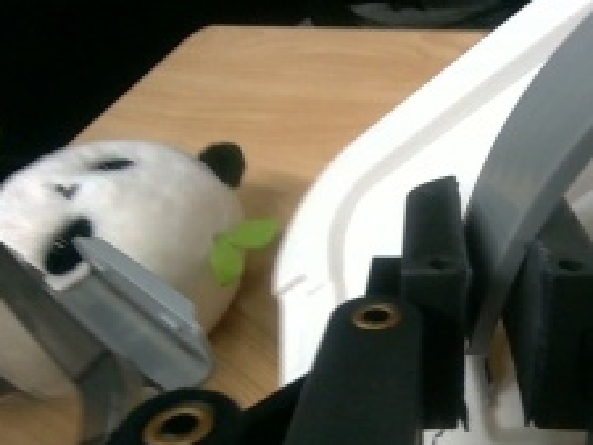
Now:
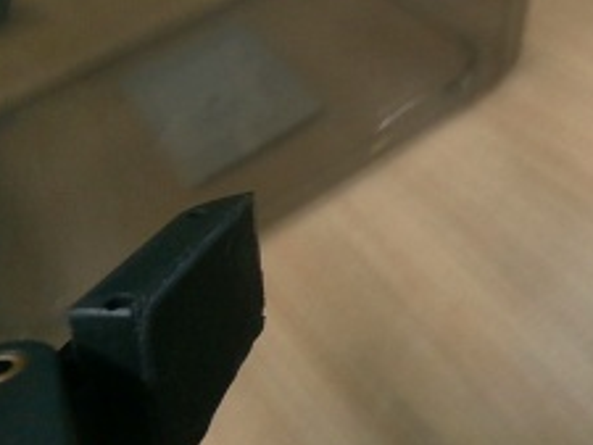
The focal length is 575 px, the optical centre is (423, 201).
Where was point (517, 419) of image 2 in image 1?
out of view
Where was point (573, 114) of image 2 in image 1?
out of view
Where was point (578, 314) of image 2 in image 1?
out of view
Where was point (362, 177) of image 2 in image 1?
out of view
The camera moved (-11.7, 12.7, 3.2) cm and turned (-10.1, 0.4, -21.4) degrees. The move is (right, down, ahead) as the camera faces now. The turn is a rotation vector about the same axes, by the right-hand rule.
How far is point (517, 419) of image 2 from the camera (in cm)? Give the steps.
In image 1: out of view, so can't triangulate
Estimated depth ≈ 12.7 cm
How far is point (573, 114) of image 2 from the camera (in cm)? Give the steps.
In image 1: out of view, so can't triangulate
Estimated depth ≈ 18.1 cm
